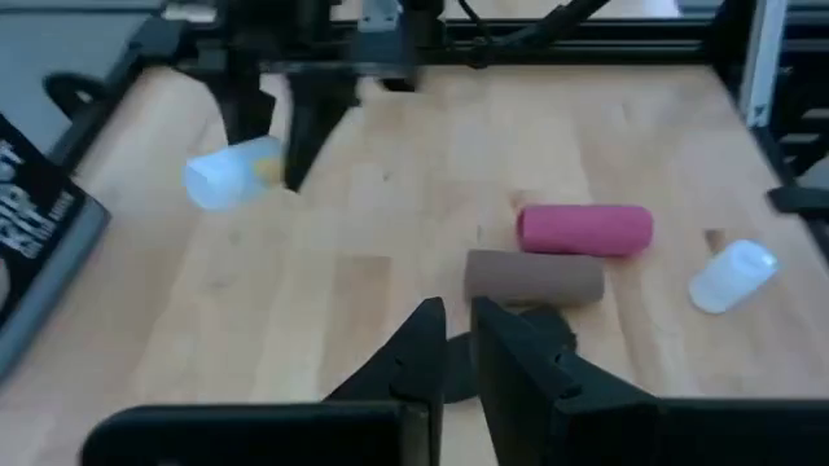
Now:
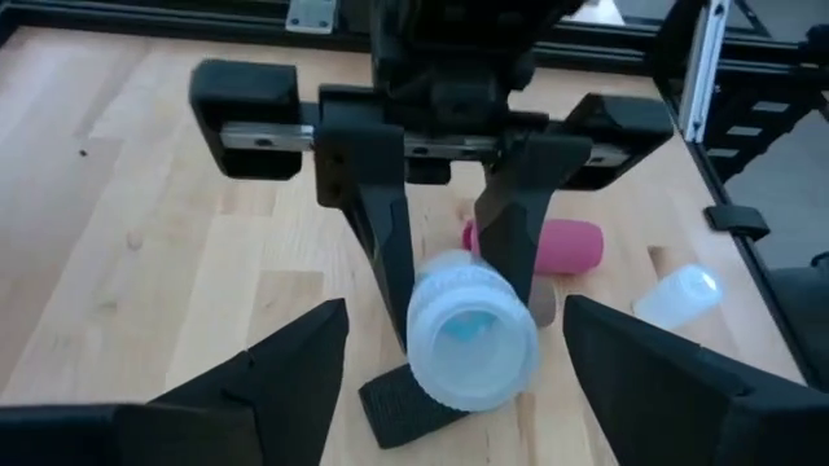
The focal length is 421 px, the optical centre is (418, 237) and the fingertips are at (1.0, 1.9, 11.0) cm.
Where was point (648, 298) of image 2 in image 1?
[700, 277]
